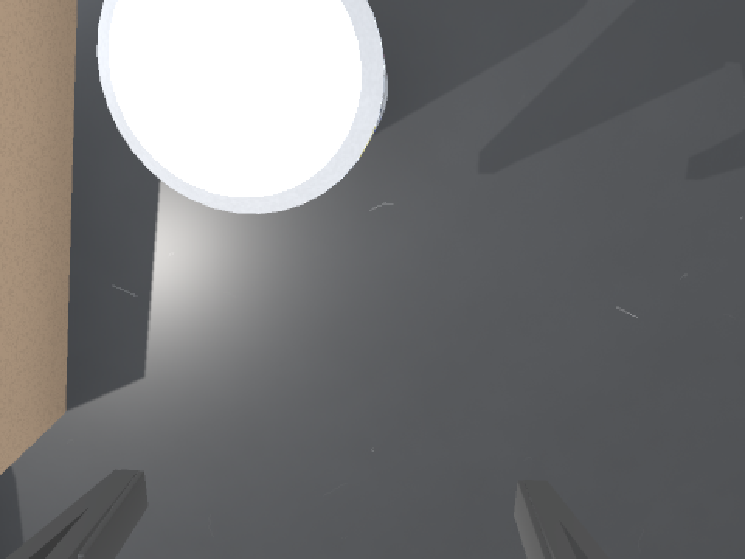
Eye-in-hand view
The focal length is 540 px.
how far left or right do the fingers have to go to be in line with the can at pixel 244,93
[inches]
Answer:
Left 0.6 in.
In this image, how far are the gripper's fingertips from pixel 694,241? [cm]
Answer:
~21.2 cm.
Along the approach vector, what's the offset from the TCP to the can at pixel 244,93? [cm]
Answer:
~1.4 cm.
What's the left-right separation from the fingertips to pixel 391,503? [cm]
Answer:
Right 1.1 cm.
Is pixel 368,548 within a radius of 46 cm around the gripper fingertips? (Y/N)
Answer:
Y.
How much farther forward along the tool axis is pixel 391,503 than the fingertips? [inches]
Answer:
~6.1 in.
